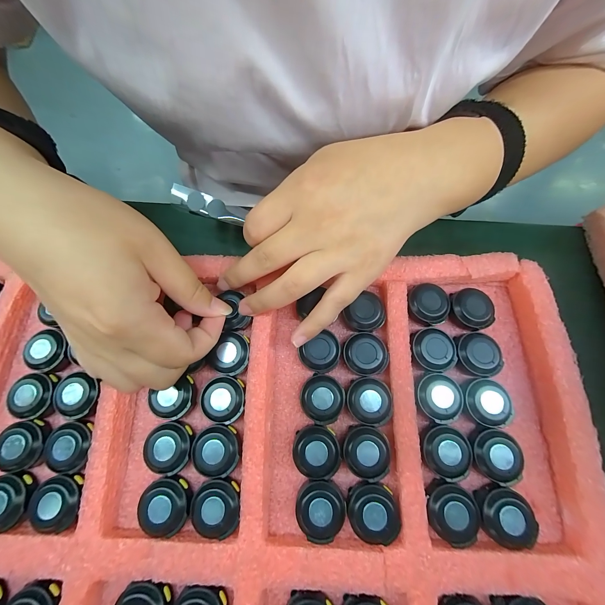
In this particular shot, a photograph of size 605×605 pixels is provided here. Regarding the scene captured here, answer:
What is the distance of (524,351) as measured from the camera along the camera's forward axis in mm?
184

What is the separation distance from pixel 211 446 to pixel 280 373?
6.2 centimetres

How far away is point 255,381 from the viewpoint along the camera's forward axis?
0.571 ft

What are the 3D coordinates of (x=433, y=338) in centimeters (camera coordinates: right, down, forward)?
(9.0, 2.5, 17.8)

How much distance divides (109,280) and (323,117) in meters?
0.17

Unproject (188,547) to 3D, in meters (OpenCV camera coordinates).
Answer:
(-0.065, 0.140, 0.148)

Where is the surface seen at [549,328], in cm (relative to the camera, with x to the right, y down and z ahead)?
(16.6, 1.7, 17.4)

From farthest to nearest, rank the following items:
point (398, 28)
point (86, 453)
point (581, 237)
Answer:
point (581, 237), point (86, 453), point (398, 28)

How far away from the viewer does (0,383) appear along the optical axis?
0.18 metres

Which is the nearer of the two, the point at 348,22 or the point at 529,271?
the point at 348,22

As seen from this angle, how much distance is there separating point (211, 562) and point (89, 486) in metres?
0.09

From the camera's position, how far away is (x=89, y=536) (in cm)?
15.0

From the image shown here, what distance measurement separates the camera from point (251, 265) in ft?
0.55

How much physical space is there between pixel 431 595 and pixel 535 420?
0.12 m

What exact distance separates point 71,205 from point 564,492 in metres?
0.31

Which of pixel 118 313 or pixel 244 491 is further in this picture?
pixel 244 491

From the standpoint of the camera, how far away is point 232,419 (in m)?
0.17

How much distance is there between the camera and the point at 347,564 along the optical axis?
0.14 meters

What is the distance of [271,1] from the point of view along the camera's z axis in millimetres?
131

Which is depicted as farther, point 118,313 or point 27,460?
point 27,460

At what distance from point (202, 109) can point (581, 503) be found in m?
0.34

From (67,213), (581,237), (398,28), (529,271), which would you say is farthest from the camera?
(581,237)

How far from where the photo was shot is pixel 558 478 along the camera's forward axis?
0.516 feet
